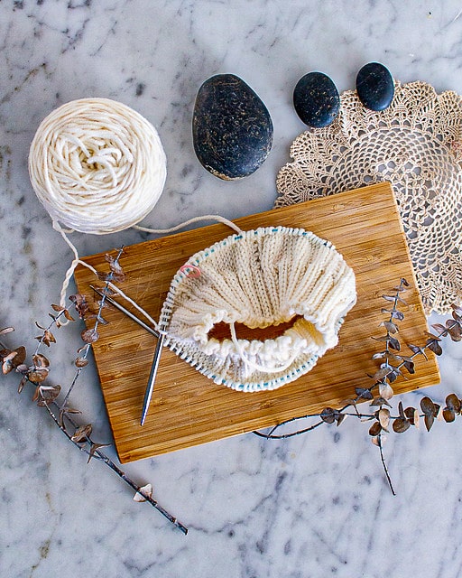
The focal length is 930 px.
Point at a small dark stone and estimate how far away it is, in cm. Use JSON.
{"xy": [230, 127], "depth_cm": 100.0}
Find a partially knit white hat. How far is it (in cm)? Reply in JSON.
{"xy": [259, 302], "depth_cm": 99.7}
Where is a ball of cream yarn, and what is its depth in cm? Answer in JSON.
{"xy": [97, 165], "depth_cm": 95.4}
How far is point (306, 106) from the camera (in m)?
1.04
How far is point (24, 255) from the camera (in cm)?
106.2
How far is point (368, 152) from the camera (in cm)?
105.9
